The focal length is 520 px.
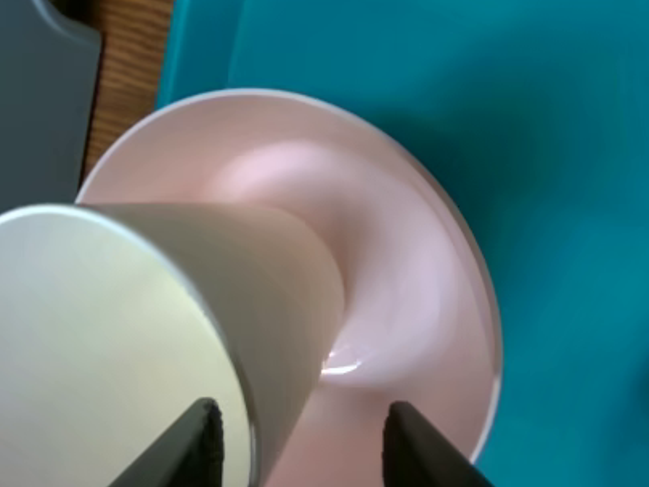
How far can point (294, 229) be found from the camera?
147 mm

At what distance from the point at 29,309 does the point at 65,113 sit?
9.8 centimetres

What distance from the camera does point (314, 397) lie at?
0.549 ft

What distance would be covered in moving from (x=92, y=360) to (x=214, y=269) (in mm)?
59

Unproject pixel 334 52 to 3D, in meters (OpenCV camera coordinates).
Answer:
(0.003, -0.058, 0.159)

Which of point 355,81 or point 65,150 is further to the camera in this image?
point 65,150

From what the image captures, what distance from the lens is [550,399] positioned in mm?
159

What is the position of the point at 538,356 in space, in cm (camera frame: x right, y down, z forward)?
(6.4, 3.3, 15.8)

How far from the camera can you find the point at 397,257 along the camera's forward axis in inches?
6.22

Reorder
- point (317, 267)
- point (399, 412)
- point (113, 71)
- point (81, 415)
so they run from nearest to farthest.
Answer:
point (399, 412)
point (81, 415)
point (317, 267)
point (113, 71)

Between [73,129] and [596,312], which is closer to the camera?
[596,312]

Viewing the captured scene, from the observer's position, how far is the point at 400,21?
15.2 cm

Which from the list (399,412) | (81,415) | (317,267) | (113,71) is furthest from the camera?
(113,71)

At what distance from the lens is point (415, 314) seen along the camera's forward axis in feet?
0.517

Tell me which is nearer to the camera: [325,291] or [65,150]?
[325,291]

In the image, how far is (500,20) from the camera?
144mm

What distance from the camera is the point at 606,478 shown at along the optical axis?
0.158m

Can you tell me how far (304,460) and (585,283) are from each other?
0.096m

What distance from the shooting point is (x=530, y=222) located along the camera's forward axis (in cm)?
15.2

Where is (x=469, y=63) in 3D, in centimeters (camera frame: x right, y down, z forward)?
(4.1, -5.1, 14.8)

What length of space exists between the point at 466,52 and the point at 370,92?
2.9 cm

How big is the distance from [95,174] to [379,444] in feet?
0.357

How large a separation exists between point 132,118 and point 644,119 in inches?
6.39
